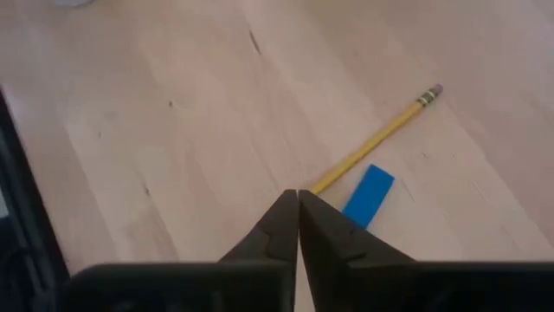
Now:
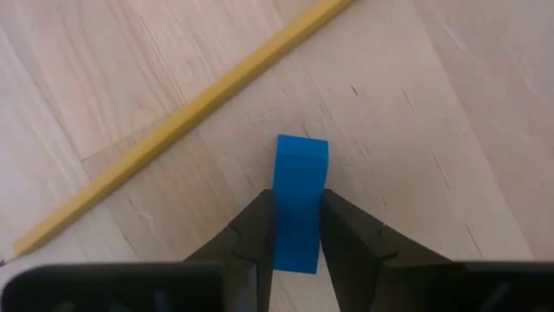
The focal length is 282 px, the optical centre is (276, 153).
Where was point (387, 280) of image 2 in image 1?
on the gripper
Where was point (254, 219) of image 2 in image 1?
on the gripper
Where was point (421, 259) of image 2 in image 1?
on the gripper
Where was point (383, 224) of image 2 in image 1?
on the gripper
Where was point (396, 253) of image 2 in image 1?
on the gripper
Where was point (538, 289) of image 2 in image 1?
on the gripper
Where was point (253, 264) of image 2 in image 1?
on the gripper
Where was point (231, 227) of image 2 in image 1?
on the gripper
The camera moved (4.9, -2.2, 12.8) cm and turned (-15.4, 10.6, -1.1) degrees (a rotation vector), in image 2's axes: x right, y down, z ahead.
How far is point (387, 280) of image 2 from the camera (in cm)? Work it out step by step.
In image 1: it moves with the camera, so can't triangulate
Depth ≈ 5.8 cm
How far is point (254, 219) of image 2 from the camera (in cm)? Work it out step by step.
In image 1: it moves with the camera, so can't triangulate
Depth ≈ 7.3 cm
